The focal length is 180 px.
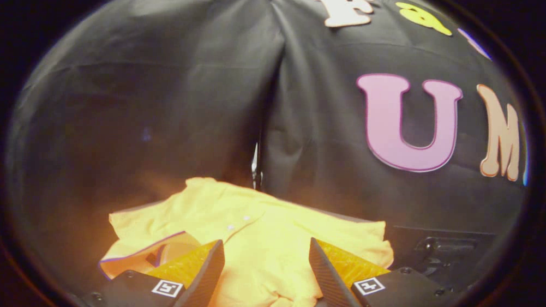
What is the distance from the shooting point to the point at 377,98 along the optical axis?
409 mm

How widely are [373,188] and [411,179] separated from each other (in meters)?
0.118

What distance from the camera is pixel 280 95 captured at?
0.550 m

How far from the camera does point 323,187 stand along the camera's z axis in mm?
547

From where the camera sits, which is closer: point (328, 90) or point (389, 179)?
point (389, 179)

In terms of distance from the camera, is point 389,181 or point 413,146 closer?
point 413,146

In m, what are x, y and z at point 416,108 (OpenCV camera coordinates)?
(0.371, -0.150, 0.341)

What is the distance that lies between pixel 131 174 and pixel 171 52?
36.6cm

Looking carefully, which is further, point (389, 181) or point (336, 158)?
point (336, 158)

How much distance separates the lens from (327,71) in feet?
1.584

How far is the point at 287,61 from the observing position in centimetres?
52.5

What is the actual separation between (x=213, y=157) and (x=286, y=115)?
0.876 feet

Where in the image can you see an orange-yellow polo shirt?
[256,241]

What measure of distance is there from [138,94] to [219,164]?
1.034 ft

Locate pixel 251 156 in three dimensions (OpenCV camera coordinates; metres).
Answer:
(-0.069, 0.009, 0.576)

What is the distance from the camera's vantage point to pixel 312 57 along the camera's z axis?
493 millimetres

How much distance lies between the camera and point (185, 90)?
0.387m

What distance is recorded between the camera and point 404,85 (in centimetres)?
34.5
